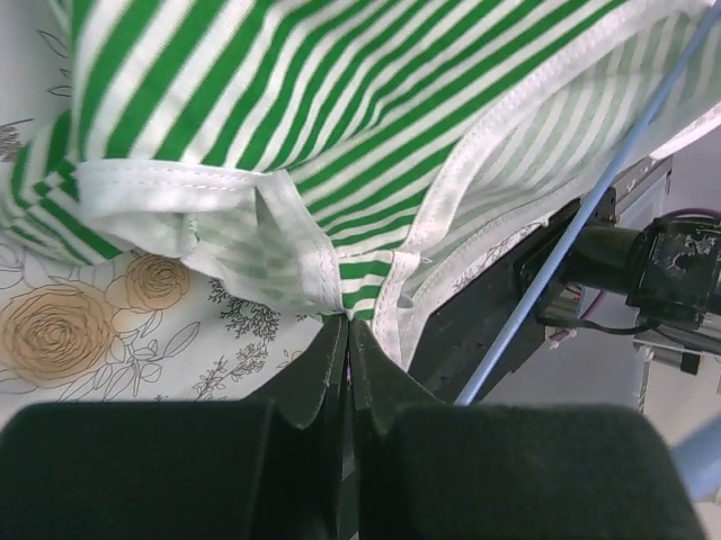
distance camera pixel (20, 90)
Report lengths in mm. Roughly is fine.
The distance between the camera and pixel (20, 90) comes out to 144 mm.
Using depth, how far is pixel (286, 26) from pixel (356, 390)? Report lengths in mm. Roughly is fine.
Pixel (286, 26) and pixel (356, 390) are 96 mm apart.
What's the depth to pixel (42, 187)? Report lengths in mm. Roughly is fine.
The image puts pixel (42, 187) at a depth of 133 mm.
